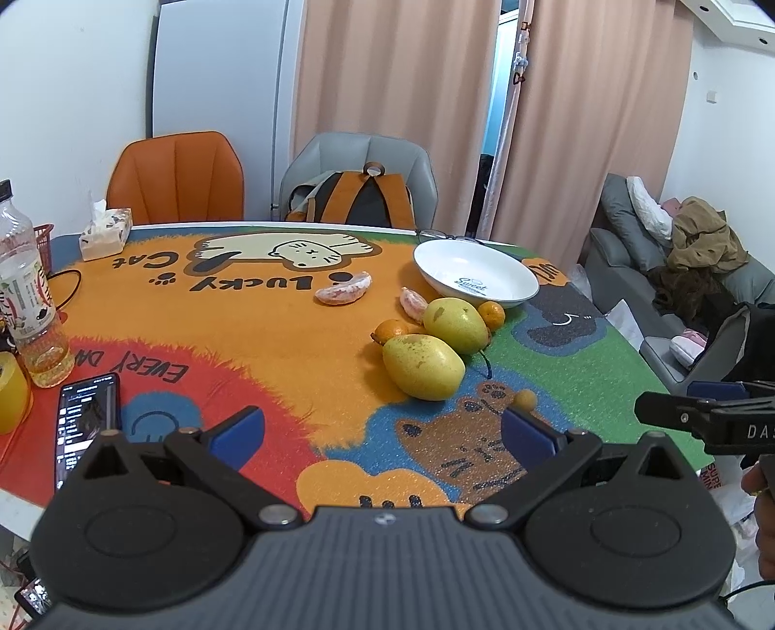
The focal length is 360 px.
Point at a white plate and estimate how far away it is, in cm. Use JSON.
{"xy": [472, 272], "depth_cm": 59.9}
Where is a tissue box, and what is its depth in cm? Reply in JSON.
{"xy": [106, 235], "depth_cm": 49.3}
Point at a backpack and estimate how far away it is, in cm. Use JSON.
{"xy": [351, 197], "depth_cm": 94.5}
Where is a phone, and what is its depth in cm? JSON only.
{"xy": [87, 410], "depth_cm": 24.6}
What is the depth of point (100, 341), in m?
0.342
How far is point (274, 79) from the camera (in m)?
0.989
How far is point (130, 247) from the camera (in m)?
0.554
